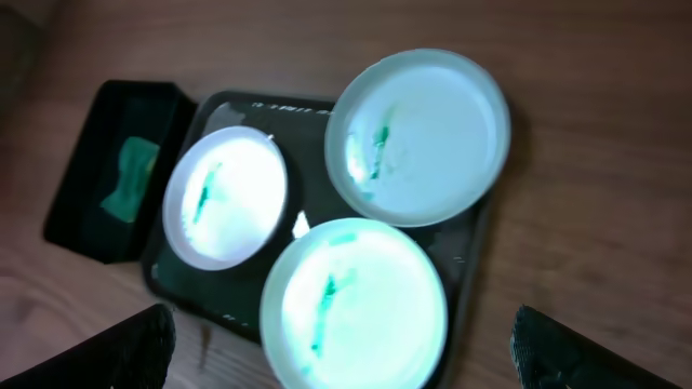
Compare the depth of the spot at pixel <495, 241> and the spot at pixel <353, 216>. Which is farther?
spot at pixel <353, 216>
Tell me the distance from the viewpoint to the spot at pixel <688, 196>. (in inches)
12
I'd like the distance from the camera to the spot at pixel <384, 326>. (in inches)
13
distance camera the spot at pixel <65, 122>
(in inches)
25
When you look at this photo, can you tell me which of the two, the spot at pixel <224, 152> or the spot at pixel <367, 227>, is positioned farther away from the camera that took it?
spot at pixel <224, 152>
